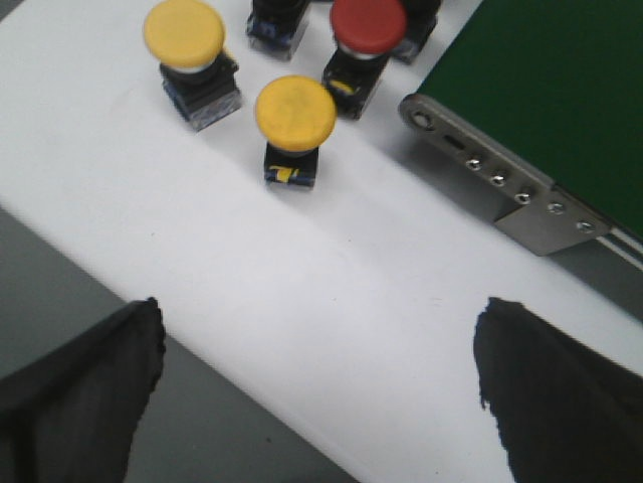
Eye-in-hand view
Operator: depth from camera for the green belt located at (542, 91)
No need to be exact.
Robot: 10 inches, roughly.
Operator: Out of point (378, 468) and point (113, 372), which one is the farther away?
Robot: Probably point (378, 468).
Operator: Point (461, 136) to the red button located at (367, 25), how far? No need to be exact.
Robot: Roughly 3 inches.
Operator: Let me know the depth of the red button located at (367, 25). No need to be exact.
Robot: Approximately 10 inches.
Operator: Which one is more in the foreground, point (272, 103) or point (172, 307)?
Robot: The closer one is point (272, 103).
